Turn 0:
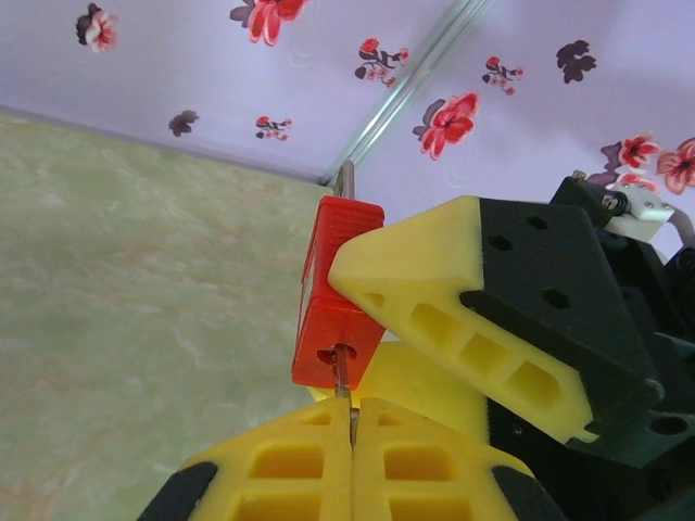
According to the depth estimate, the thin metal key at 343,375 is 4 inches from the camera.
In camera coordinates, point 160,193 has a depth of 18 inches.
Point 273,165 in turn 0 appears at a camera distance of 28 inches.
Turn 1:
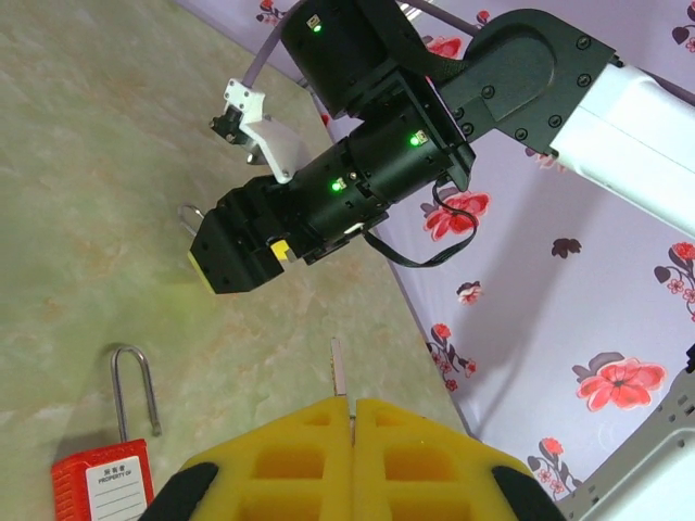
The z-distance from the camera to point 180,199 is 15 inches.
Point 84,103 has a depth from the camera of 13 inches.
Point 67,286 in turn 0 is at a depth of 13 inches.
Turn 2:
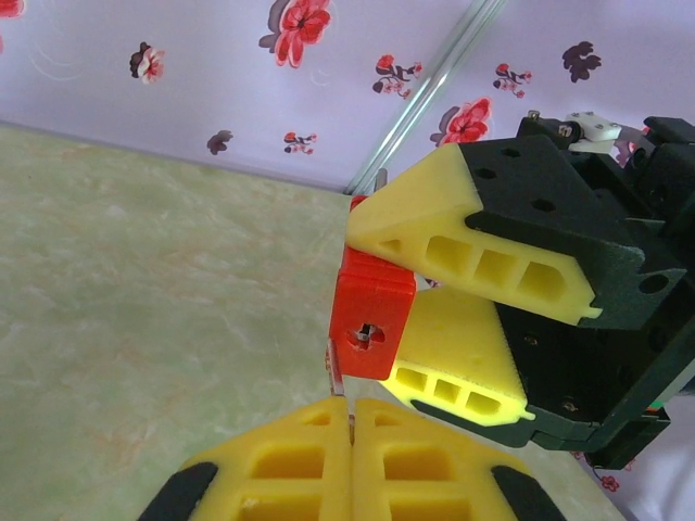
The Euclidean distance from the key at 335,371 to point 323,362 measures 13 inches.
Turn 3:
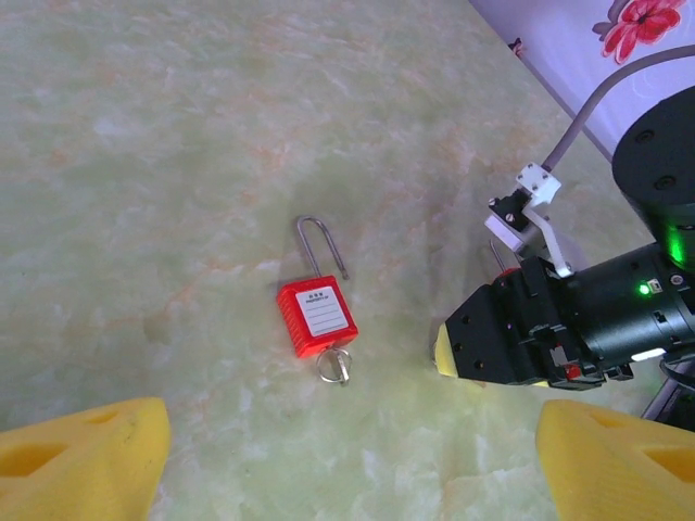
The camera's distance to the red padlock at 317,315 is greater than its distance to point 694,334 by 3 inches.
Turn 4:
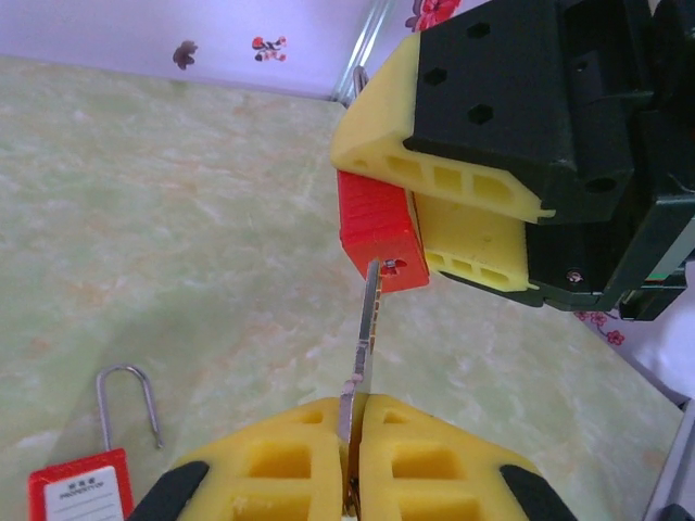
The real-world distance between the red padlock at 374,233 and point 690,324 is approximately 23 inches.
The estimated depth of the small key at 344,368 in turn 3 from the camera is 10 inches.
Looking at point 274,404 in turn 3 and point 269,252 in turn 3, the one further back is point 269,252 in turn 3.
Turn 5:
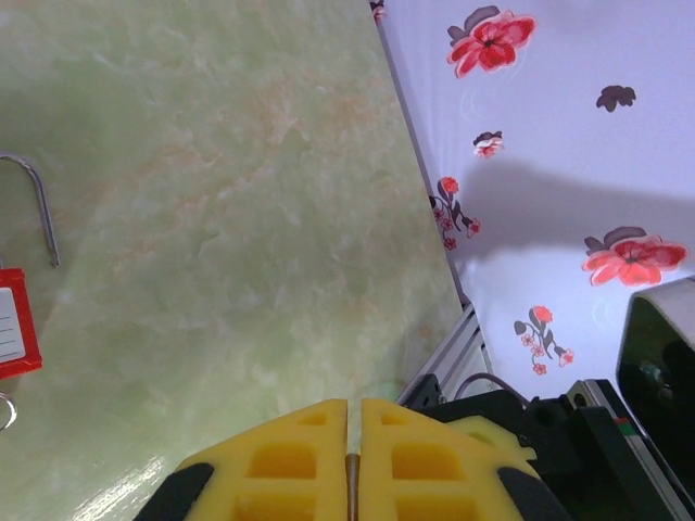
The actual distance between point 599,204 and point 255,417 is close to 21 inches.
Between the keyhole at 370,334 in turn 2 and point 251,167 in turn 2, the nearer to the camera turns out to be the keyhole at 370,334 in turn 2.
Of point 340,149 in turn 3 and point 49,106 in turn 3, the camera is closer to point 49,106 in turn 3.
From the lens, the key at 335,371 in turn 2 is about 4 inches away.
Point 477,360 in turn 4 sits 16 inches from the camera.
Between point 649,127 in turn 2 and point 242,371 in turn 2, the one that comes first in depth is point 649,127 in turn 2.
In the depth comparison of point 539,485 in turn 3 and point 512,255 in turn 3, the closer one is point 539,485 in turn 3.
